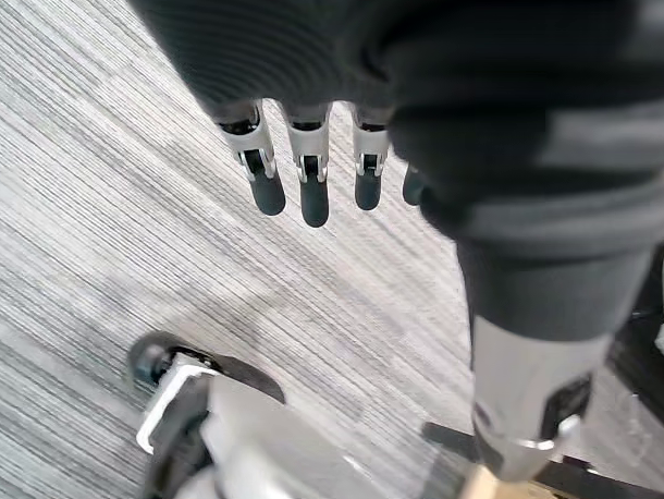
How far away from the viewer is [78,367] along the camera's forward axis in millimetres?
374

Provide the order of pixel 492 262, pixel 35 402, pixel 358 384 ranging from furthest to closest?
pixel 358 384 → pixel 35 402 → pixel 492 262

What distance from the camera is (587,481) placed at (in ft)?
0.865

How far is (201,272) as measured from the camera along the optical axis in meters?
0.435

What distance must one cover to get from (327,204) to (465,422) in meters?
0.490

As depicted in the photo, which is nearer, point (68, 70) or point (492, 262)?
point (492, 262)

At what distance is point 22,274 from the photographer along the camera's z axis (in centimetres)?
38.2

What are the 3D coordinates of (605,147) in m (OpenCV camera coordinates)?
(0.036, -0.013, 0.042)

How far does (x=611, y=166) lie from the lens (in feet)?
0.142

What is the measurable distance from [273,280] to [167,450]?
11.60 inches

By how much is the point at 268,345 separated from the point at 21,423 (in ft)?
0.857

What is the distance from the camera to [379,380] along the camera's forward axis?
47.5 cm

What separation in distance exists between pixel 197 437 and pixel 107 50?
1.709ft

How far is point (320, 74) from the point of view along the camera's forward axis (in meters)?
0.069

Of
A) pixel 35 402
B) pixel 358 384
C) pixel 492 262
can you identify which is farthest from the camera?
pixel 358 384

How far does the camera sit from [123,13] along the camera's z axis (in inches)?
18.89

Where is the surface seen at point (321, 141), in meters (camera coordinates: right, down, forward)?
(-0.004, -0.046, 0.143)

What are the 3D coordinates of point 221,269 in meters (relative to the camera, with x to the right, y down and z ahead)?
(-0.146, 0.027, 0.444)

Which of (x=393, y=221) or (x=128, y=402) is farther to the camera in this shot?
(x=393, y=221)

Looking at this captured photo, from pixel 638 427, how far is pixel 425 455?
0.491m

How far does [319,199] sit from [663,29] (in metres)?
0.141

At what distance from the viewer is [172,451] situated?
0.556ft

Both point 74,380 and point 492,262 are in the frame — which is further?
point 74,380
